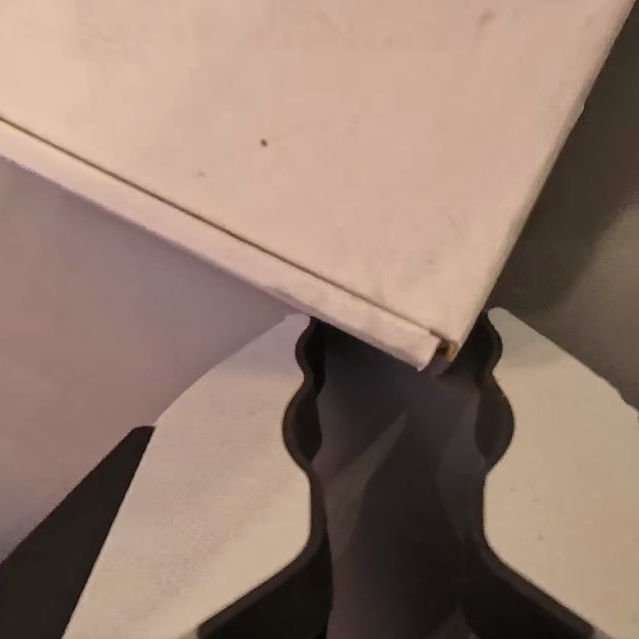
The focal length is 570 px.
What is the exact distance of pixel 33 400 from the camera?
15.7cm

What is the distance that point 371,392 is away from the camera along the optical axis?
143mm

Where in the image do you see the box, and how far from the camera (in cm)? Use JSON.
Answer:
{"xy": [279, 0], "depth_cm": 9.8}

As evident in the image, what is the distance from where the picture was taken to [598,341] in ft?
0.445

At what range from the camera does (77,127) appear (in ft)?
0.334

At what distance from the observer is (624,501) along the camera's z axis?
0.233ft

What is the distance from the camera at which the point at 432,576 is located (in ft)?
0.445

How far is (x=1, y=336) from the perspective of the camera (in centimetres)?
16.0

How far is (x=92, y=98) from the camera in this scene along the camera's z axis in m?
0.102
